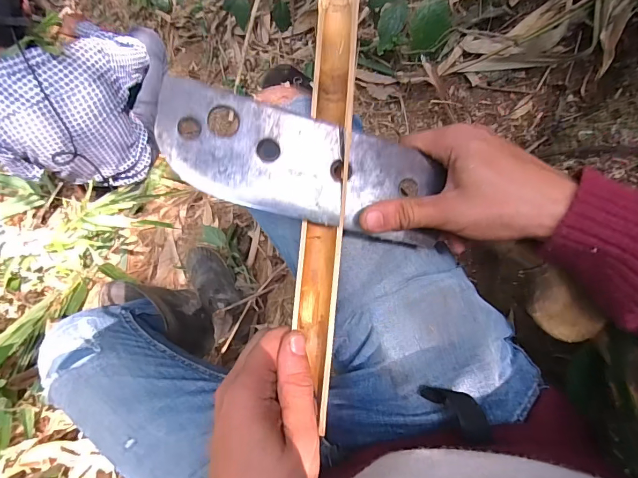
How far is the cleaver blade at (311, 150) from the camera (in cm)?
28.0
